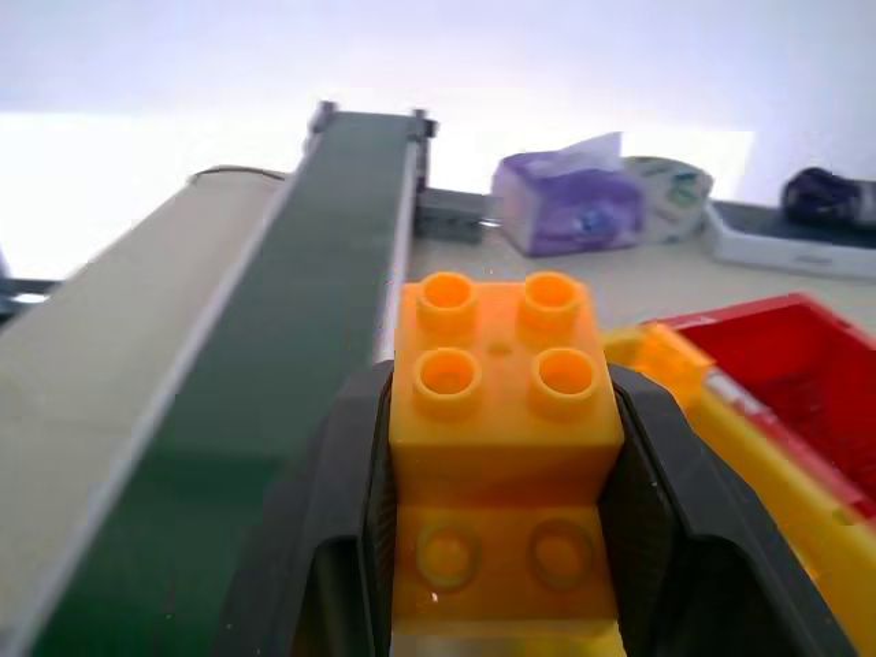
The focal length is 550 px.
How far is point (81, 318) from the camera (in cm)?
38.1
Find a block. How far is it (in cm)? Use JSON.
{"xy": [503, 418], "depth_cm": 7.4}
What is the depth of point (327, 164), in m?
0.456
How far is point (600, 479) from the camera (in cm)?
7.7
